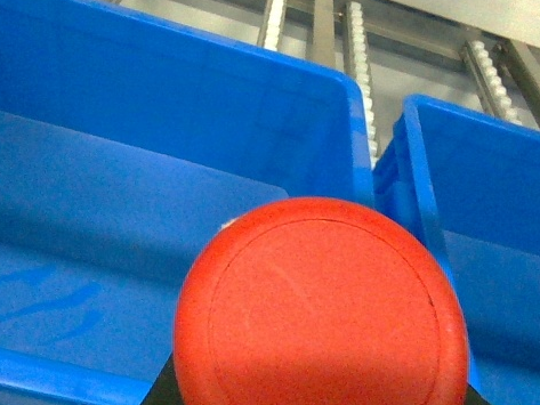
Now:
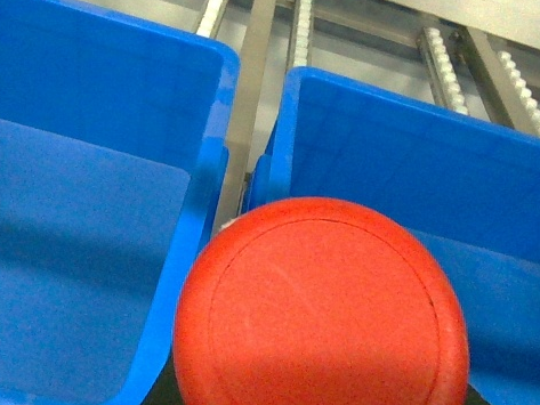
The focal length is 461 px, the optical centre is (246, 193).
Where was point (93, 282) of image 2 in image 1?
hidden
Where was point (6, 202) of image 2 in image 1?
[128, 222]
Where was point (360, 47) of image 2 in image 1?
[404, 59]
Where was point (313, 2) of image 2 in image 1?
[363, 16]
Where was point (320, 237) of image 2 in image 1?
moved
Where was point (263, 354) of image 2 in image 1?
moved
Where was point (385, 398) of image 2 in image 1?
on the gripper
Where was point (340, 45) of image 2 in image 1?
[385, 57]
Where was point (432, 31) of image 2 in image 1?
[477, 44]
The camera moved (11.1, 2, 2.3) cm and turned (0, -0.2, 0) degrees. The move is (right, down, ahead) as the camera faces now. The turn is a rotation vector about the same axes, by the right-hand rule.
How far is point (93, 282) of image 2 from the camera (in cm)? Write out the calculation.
Same point in image 1: hidden, so can't triangulate
Depth ≈ 40.4 cm
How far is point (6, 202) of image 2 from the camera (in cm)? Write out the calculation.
Same point in image 1: (128, 222)
Lens distortion: small
With the camera's turn undone = (128, 222) rotated by (0, 0.2, 0) degrees = (130, 222)
Parallax in x = 130 - 6 = 124 px
Pixels from centre = 130 - 246 = -116 px
Depth = (focal length * move right - pixels from centre * move ahead) / parallax = (461 * 11.1 - (-116) * 2.3) / 124 = (5117.1 - (-266.8)) / 124 = 5383.9 / 124 = 43.4 cm
